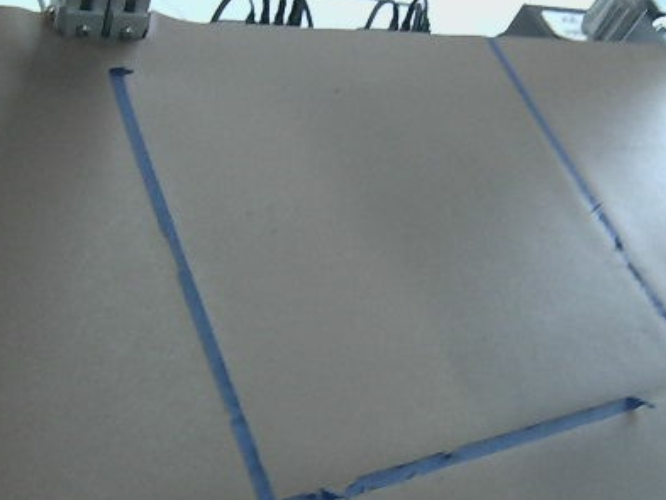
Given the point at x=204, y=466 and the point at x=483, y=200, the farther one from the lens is the point at x=483, y=200.
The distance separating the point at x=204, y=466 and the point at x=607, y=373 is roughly 32.8cm.
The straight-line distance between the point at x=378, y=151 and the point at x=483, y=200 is 9.9cm.
